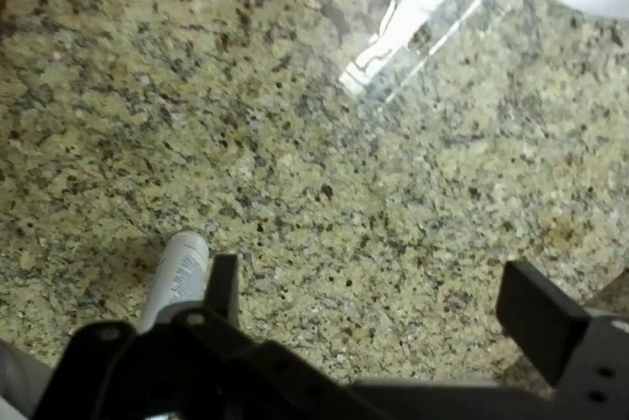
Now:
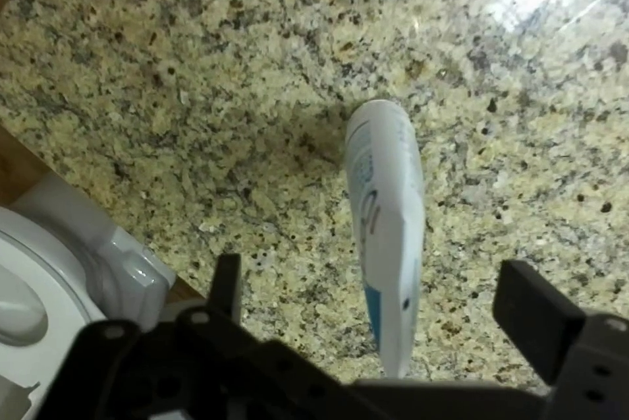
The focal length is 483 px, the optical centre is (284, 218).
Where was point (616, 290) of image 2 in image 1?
[371, 335]
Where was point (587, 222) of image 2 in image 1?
[340, 294]
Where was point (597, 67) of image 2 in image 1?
[317, 199]
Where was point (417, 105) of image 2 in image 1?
[211, 232]
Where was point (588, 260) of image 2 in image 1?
[348, 318]
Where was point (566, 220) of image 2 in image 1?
[327, 294]
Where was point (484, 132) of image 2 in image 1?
[259, 244]
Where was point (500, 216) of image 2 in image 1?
[284, 297]
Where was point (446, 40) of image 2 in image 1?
[220, 191]
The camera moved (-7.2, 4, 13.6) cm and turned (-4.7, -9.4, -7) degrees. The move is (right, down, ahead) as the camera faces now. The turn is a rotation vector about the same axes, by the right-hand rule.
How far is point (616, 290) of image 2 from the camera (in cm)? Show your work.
In image 1: (371, 335)
Lens distortion: small
Corrected for the turn = (371, 335) rotated by (4.7, 9.4, 7) degrees = (440, 313)
Shift in x = 440 - 616 = -176 px
Pixels from centre = 440 - 284 = 156 px
Depth = (focal length * move right - pixels from centre * move ahead) / shift = (483 * (-7.2) - 156 * 13.6) / (-176) = (-3477.6 - 2121.6) / (-176) = -5599.2 / (-176) = 31.8 cm
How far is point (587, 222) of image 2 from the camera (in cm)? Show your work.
In image 1: (340, 294)
Lens distortion: small
Corrected for the turn = (340, 294) rotated by (4.7, 9.4, 7) degrees = (414, 267)
Shift in x = 414 - 587 = -173 px
Pixels from centre = 414 - 284 = 130 px
Depth = (focal length * move right - pixels from centre * move ahead) / shift = (483 * (-7.2) - 130 * 13.6) / (-173) = (-3477.6 - 1768) / (-173) = -5245.6 / (-173) = 30.3 cm
